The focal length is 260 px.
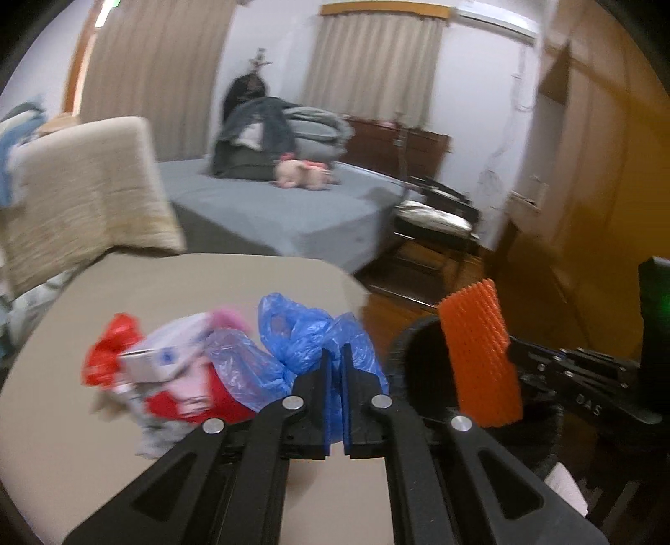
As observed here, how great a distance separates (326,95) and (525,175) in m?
2.227

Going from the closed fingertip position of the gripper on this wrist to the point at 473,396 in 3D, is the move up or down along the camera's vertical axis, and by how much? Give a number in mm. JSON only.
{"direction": "down", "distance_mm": 64}

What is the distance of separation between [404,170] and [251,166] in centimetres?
87.3

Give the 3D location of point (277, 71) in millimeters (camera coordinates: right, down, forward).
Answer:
(-726, -2720, 2347)

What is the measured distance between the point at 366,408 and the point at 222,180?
1476mm

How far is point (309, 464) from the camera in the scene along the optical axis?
209mm

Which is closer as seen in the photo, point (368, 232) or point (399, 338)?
point (399, 338)

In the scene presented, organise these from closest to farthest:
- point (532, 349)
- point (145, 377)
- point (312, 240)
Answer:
point (532, 349)
point (145, 377)
point (312, 240)

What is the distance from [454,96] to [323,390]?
2770 millimetres

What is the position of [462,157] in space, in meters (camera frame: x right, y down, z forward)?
(1.222, -1.234, 2.020)

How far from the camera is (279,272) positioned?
1.571ft

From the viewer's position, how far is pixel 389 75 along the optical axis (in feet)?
6.253

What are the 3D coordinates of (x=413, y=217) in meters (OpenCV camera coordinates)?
(0.391, -0.339, 1.208)

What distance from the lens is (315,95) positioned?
2.351m

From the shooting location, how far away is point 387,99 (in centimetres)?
204.7

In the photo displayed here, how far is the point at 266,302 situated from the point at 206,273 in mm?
339

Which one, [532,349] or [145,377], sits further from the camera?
[145,377]

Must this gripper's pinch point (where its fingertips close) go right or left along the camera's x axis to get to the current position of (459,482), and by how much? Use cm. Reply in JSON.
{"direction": "right", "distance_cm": 3.4}

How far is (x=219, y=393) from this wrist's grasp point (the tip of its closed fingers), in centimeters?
12.8

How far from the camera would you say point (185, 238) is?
0.958 metres

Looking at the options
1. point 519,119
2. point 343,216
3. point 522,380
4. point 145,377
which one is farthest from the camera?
point 519,119

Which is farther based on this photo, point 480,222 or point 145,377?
point 480,222

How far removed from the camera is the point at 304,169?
1233 millimetres

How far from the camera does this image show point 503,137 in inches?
68.15

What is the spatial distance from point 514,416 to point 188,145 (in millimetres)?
2931

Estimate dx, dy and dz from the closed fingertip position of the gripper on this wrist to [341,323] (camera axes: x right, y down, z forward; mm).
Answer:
(4, -13, 21)

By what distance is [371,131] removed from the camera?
7.532 ft
